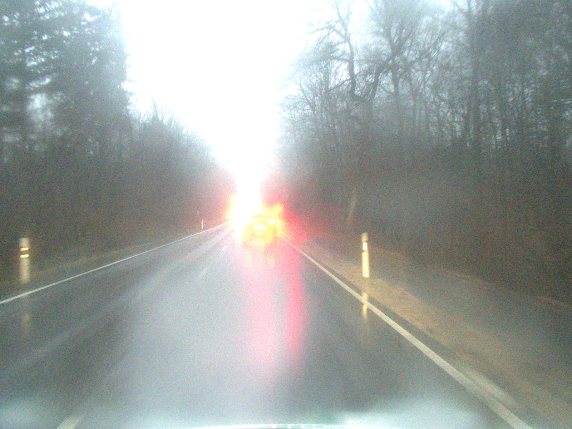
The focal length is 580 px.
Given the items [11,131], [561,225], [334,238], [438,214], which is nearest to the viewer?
[334,238]

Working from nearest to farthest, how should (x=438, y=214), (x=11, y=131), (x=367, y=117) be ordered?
(x=438, y=214) → (x=11, y=131) → (x=367, y=117)

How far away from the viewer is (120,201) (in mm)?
48045

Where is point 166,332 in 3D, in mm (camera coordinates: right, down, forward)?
(-1581, 1487, 7607)

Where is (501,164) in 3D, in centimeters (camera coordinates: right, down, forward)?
(780, -173, 2105)

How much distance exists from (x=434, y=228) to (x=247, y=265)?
975 centimetres

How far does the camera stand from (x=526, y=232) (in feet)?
63.1

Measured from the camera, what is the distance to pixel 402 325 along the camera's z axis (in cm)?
816

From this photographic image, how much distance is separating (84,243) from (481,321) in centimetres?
3495

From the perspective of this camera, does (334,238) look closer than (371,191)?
Yes

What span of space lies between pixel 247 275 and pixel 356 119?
636 inches

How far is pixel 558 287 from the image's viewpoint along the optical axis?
1702 cm

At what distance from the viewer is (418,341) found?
722 cm

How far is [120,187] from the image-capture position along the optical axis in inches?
1890

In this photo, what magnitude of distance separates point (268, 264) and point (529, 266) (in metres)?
12.7

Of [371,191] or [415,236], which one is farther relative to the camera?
[371,191]

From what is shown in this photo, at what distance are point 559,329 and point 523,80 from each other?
752 cm

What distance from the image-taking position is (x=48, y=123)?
1330 inches

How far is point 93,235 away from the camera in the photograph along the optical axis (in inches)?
1598

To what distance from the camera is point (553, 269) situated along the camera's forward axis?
1734cm

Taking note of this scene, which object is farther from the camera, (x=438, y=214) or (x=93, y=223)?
(x=93, y=223)

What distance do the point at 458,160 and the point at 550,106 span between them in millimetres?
19676

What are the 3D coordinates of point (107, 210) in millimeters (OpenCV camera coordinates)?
(-13472, -294, 43281)
